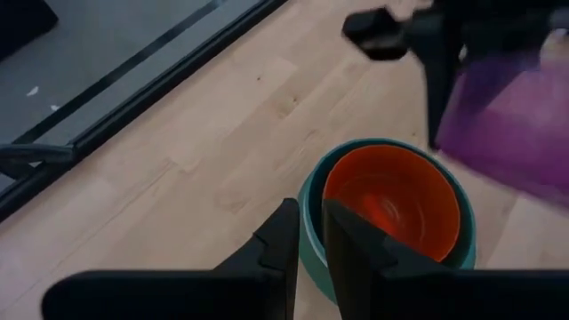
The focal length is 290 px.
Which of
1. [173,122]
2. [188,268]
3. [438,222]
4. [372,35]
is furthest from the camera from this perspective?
[173,122]

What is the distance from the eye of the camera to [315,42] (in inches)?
19.33

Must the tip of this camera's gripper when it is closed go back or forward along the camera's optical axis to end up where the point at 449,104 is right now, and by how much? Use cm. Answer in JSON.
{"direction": "forward", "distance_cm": 6.6}

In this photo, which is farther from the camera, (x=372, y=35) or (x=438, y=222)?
(x=438, y=222)

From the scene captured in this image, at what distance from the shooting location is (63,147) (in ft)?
1.197

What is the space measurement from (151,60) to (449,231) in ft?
5.317

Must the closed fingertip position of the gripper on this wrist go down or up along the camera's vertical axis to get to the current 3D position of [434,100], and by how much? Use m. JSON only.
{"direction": "up", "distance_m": 0.060}

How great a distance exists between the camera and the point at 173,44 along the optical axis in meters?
1.552

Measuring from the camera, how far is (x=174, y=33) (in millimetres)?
1591

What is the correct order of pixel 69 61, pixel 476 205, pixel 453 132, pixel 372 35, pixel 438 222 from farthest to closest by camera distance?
pixel 69 61, pixel 476 205, pixel 438 222, pixel 372 35, pixel 453 132

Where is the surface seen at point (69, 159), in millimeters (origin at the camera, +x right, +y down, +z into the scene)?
(-277, -4, 364)

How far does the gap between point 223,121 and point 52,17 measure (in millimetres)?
1855

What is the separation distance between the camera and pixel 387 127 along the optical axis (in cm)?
40.8

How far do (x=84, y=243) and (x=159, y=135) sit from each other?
0.161 metres

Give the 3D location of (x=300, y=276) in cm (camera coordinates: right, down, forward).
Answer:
(1.6, 12.5, 31.6)

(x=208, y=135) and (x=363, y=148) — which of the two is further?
(x=208, y=135)

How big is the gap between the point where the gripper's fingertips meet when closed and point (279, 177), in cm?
26.5

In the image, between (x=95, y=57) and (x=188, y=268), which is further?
(x=95, y=57)

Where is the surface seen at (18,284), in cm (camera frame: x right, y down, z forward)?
(-29.9, 13.6, 31.8)

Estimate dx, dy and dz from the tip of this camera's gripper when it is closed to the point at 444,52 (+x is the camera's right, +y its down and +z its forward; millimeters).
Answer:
(88, -87, 68)

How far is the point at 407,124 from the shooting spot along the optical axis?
41.1 centimetres

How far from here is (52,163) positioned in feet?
1.205

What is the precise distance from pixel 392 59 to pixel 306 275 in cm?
23.7

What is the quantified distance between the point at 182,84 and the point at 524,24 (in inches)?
16.46

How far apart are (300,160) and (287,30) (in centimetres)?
26.0

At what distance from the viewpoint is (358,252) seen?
6.9 centimetres

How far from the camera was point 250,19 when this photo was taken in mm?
499
